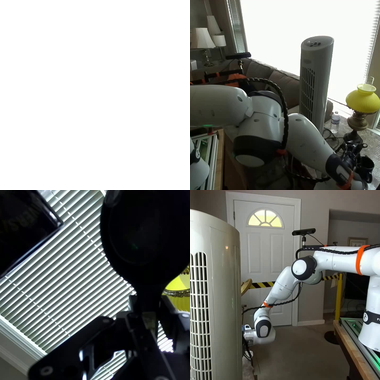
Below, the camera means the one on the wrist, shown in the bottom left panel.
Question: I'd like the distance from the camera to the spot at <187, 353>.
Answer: Maybe 90 mm.

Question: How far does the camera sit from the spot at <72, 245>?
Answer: Depth: 657 mm.

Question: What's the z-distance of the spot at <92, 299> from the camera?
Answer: The spot at <92, 299> sits about 735 mm away.

